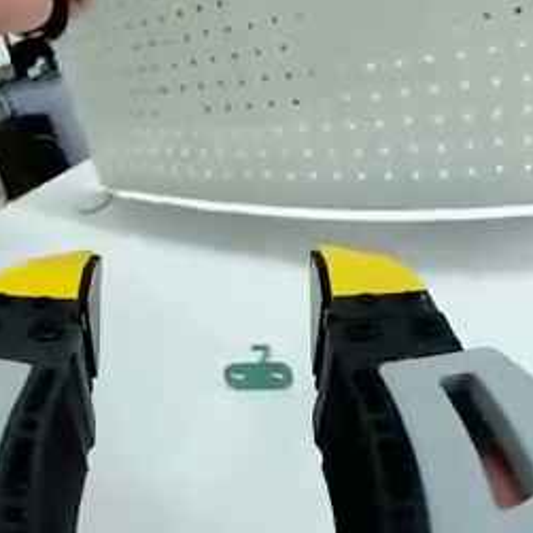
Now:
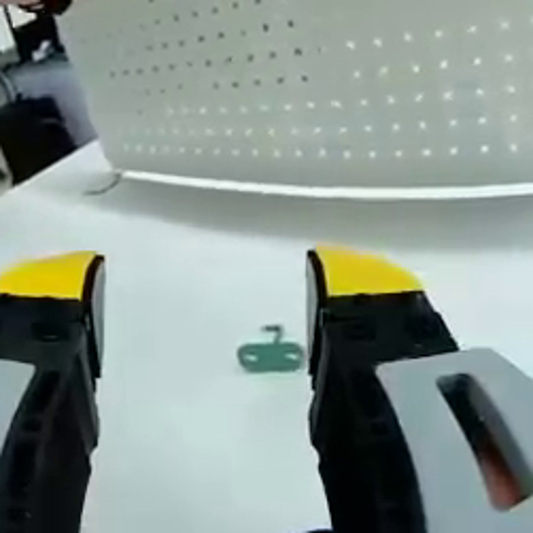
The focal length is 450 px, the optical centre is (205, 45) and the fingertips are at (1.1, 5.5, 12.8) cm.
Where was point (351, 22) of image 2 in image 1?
[341, 46]
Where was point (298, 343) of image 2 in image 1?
[287, 360]
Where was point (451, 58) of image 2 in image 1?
[441, 82]
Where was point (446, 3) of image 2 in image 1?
[436, 27]
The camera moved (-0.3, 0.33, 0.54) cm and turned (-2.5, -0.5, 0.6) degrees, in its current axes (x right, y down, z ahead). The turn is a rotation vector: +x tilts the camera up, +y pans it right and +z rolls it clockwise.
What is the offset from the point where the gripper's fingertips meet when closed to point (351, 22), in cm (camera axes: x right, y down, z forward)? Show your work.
Same point in image 1: (341, 46)
Lens distortion: small
Without the rotation = (341, 46) rotated by (2.5, 0.5, -0.6) degrees = (345, 25)
Parallax in x = 345 - 351 = -6 px, too small to triangulate
Depth by eye: about 35.4 cm
Right of the camera: about 12.0 cm
Down from the camera: about -1.9 cm
From the fingertips = (right, down, depth) - fingertips = (12.0, -1.9, 35.4) - (1.1, 5.5, 12.8) = (10.9, -7.4, 22.6) cm
Between the fingers? no
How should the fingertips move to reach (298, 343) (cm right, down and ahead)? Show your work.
Same point in image 1: (287, 360)
Lens distortion: too large to triangulate
Depth by eye: about 22.6 cm
Right of the camera: about 5.7 cm
Down from the camera: about 18.1 cm
From the fingertips = (right, down, depth) - fingertips = (5.7, 18.1, 22.6) - (1.1, 5.5, 12.8) = (4.6, 12.6, 9.8) cm
Between the fingers? no
